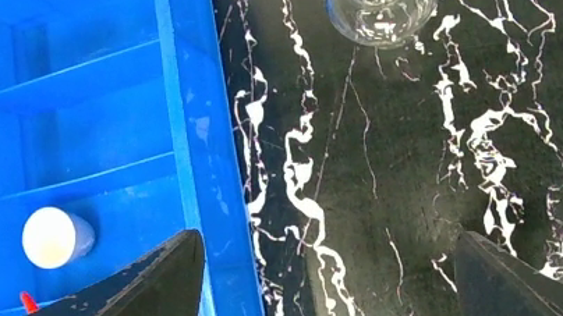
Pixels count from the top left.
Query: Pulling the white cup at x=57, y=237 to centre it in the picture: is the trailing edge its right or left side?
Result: left
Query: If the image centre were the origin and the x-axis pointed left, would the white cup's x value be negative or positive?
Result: positive
